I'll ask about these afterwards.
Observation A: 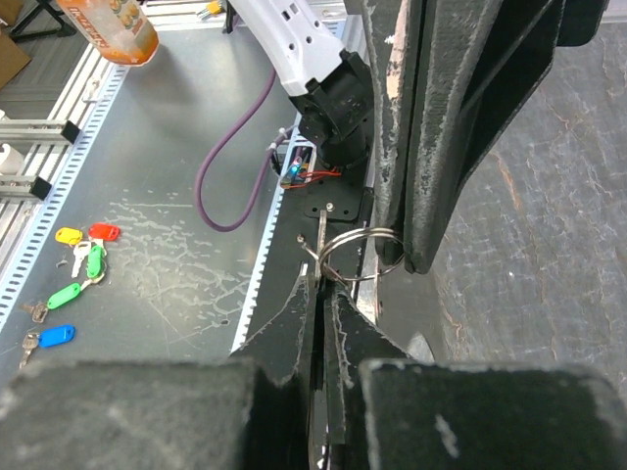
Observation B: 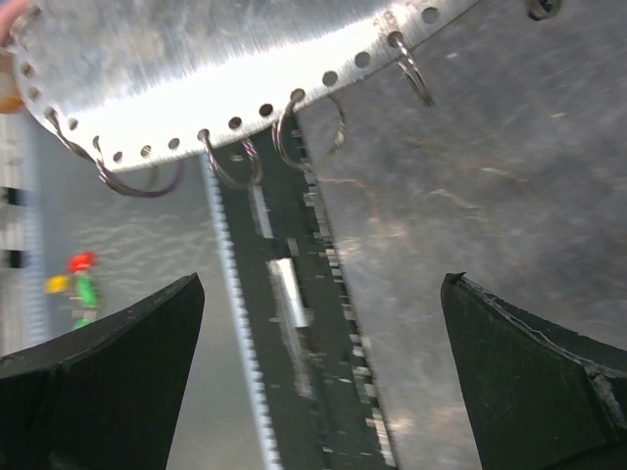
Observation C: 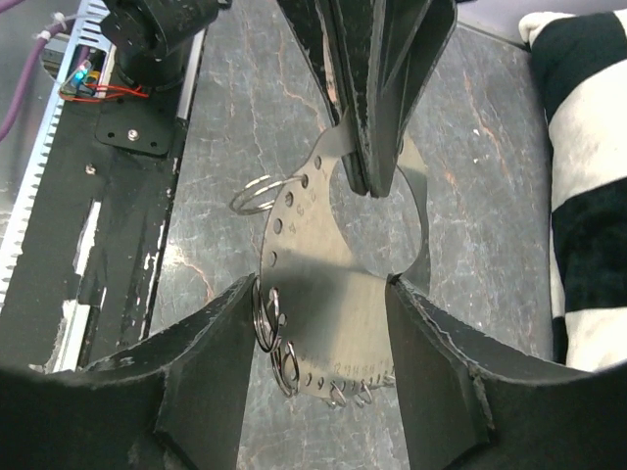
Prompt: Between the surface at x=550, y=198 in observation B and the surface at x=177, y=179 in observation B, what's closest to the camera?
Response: The surface at x=550, y=198 in observation B is closer.

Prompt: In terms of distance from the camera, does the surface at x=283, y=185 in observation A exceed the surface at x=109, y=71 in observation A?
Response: Nope.

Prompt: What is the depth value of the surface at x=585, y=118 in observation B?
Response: Around 31.1 centimeters.

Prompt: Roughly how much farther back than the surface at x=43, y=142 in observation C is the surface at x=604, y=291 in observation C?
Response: The gap is 6.2 centimeters.

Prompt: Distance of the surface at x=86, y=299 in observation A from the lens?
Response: It's roughly 55.9 centimeters from the lens.

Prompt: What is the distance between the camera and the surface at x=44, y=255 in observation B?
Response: Somewhere near 63.6 centimeters.

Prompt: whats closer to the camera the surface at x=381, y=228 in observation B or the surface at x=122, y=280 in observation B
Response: The surface at x=381, y=228 in observation B is closer.

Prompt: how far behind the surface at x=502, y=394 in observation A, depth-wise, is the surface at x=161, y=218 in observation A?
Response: by 55.6 centimeters

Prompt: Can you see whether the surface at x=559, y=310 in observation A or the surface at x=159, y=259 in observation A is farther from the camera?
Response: That's the surface at x=159, y=259 in observation A.

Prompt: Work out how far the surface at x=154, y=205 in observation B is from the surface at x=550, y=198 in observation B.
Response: Around 43.3 centimeters, point to point.

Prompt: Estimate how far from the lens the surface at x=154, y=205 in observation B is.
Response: 53.0 centimeters from the camera.

